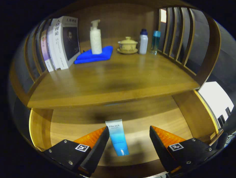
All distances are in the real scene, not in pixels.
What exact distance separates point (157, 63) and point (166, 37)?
0.186 meters

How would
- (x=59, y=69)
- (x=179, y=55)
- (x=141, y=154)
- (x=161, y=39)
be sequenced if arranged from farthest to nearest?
1. (x=161, y=39)
2. (x=59, y=69)
3. (x=179, y=55)
4. (x=141, y=154)

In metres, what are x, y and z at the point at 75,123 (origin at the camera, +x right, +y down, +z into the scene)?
(-0.135, 0.119, 0.215)

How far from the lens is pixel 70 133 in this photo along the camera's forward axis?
189 mm

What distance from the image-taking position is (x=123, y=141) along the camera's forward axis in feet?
0.528

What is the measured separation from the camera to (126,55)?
316 mm

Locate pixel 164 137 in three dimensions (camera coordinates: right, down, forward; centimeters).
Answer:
(6.3, 7.7, 8.4)

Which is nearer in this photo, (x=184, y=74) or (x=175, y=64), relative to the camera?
(x=184, y=74)

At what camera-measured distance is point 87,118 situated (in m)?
0.231

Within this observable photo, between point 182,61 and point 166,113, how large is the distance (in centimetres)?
22.3

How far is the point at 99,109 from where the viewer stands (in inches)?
10.01

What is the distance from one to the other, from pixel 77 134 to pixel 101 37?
1.520 feet

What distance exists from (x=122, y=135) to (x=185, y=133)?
0.200 meters

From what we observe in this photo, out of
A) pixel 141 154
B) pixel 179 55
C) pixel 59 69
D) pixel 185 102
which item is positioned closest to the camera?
pixel 141 154

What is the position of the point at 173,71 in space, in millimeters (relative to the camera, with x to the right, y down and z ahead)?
(175, -66, 217)

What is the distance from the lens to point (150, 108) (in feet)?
0.807

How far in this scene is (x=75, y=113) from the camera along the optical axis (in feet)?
0.798

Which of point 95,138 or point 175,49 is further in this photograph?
point 175,49

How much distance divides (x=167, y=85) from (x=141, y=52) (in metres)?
0.224

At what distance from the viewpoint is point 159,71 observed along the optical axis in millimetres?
214

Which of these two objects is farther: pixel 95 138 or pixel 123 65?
pixel 123 65

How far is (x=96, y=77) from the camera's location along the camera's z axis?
0.204 metres

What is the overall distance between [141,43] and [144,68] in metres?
0.153
